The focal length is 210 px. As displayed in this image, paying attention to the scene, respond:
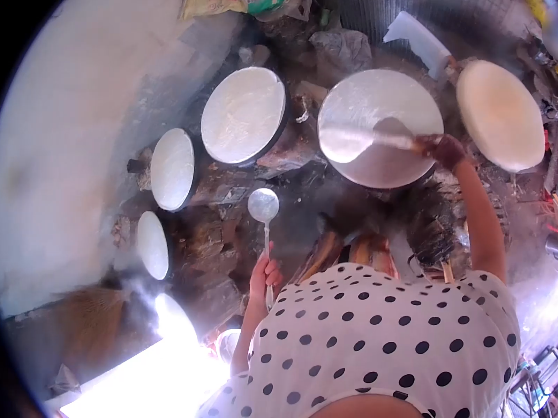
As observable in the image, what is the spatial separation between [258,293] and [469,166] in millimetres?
558

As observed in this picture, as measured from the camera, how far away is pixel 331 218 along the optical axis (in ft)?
4.54

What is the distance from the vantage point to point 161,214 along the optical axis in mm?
1064

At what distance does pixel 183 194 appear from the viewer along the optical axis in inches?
33.63

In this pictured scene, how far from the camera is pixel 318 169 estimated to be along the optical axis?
55.90 inches

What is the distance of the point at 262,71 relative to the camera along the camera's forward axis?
658 millimetres

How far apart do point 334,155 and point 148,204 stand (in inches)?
56.20

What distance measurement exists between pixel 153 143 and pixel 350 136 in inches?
52.15

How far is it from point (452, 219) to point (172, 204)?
109.3cm

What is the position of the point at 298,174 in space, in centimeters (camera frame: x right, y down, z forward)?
(13.5, -24.4, 150.8)

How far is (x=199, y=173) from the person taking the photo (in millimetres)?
865

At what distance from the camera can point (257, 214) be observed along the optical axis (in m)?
0.62

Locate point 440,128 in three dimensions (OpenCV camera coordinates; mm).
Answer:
(435, -231, 435)

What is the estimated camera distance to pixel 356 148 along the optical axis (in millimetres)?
549

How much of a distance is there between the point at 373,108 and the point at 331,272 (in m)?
0.46

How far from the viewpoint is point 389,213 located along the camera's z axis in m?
1.17

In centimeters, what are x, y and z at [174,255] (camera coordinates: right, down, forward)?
(-57.7, 24.4, 104.8)
